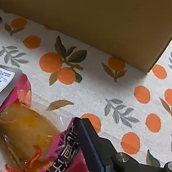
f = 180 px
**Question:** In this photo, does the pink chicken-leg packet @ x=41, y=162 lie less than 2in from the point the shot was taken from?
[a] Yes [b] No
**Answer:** b

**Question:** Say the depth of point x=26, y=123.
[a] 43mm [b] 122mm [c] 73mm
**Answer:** b

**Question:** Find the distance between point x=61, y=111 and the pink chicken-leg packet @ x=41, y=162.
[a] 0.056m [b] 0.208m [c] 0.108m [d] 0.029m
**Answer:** a

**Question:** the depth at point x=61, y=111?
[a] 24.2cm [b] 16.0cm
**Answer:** b

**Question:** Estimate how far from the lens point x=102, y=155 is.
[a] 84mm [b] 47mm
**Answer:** a

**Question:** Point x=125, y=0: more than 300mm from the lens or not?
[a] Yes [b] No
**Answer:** b

